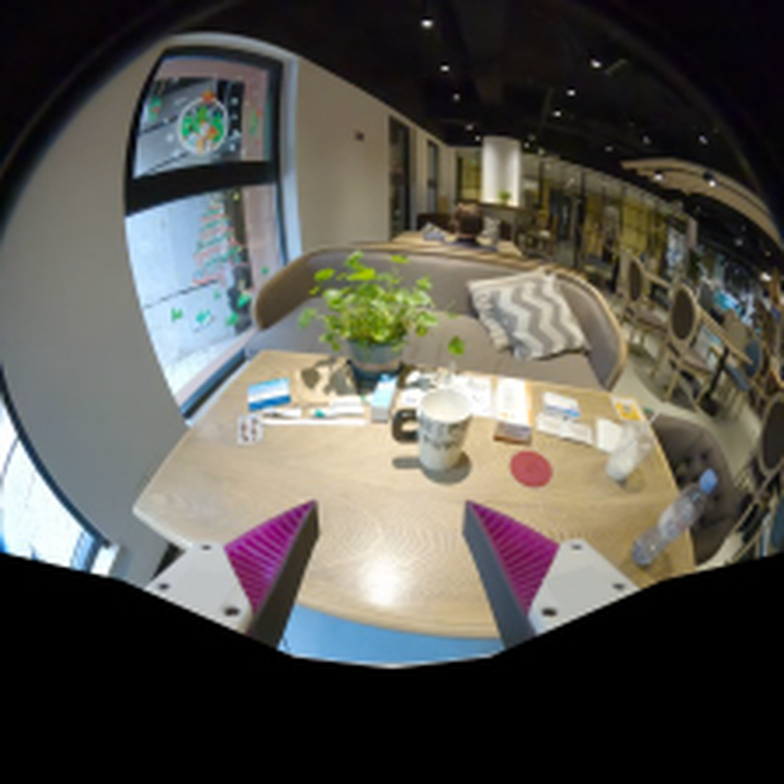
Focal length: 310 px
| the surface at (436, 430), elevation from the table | 10.7 cm |
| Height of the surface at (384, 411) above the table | 2.5 cm |
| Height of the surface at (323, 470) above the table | 0.0 cm |
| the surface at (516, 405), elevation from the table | 5.1 cm |
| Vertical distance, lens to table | 44.6 cm |
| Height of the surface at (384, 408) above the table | 3.2 cm |
